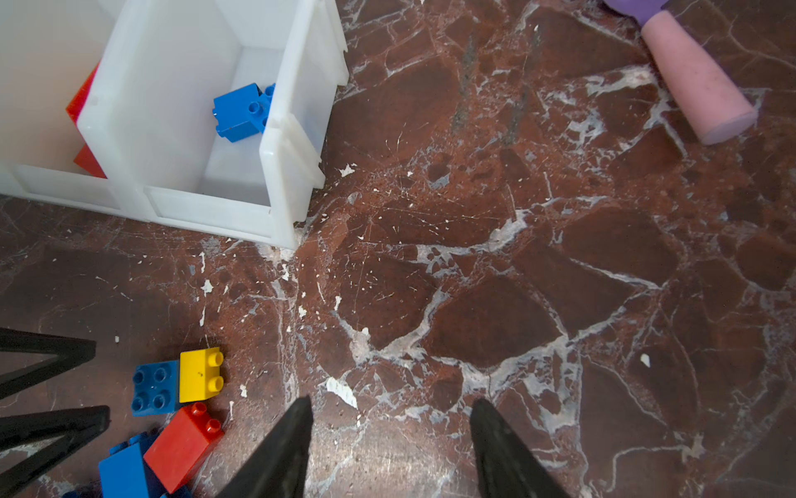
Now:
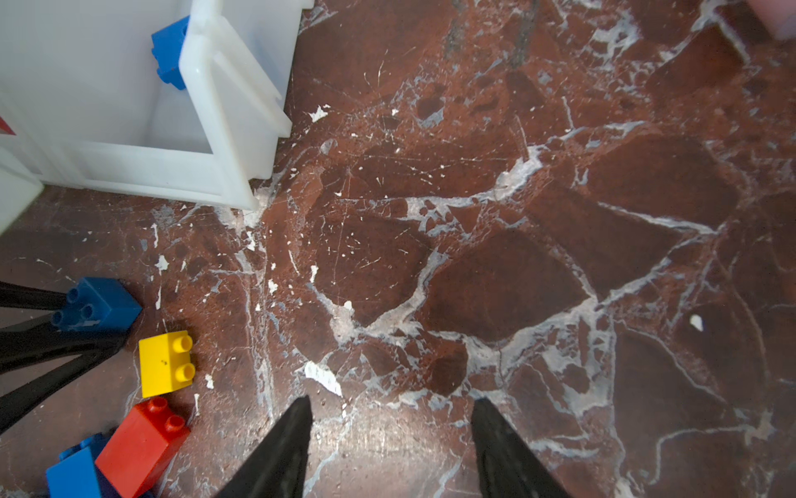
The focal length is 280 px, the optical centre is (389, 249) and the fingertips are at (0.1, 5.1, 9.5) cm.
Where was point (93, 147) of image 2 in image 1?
[168, 193]
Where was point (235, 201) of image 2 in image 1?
[281, 242]
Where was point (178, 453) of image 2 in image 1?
[212, 452]
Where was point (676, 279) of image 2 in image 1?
[630, 324]
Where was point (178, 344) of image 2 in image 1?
[212, 359]
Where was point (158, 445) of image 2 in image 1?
[199, 444]
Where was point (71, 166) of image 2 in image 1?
[149, 206]
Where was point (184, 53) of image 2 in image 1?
[263, 140]
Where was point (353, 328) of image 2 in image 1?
[369, 351]
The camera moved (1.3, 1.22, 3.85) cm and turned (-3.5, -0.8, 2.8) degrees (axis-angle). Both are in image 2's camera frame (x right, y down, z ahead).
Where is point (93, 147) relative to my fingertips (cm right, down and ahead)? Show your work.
Match in image 1: (168, 193)
Lens distortion: small
Corrected for the turn = (168, 193) rotated by (3.5, 0.8, -2.8) degrees = (169, 187)
Disparity in x = 169 - 93 = 76 px
Pixels from centre = 169 - 389 = -220 px
Depth = (focal length * move right - pixels from centre * move ahead) / disparity = (280 * 1.3 - (-220) * 3.85) / 76 = (364 - (-847)) / 76 = 1211 / 76 = 15.9 cm
Right of the camera ≈ -16.9 cm
Down from the camera ≈ -5.4 cm
Offset = (right, down, depth) - fingertips = (-16.9, -5.4, 15.9) - (0.1, 5.1, 9.5) = (-17.0, -10.5, 6.4) cm
Between the fingers? no
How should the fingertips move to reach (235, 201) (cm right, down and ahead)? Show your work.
Match in image 1: (281, 242)
Lens distortion: small
Corrected for the turn = (281, 242) rotated by (3.5, 0.8, -2.8) degrees = (285, 230)
Disparity in x = 285 - 235 = 50 px
Pixels from centre = 285 - 389 = -104 px
Depth = (focal length * move right - pixels from centre * move ahead) / disparity = (280 * 1.3 - (-104) * 3.85) / 50 = (364 - (-400.4)) / 50 = 764.4 / 50 = 15.3 cm
Right of the camera = (x - centre x) * depth / focal length = (235 - 389) * 15.3 / 280 = -8.4 cm
Down from the camera = (y - centre y) * depth / focal length = (201 - 249) * 15.3 / 280 = -2.6 cm
Offset = (right, down, depth) - fingertips = (-8.4, -2.6, 15.3) - (0.1, 5.1, 9.5) = (-8.5, -7.7, 5.8) cm
Between the fingers? no
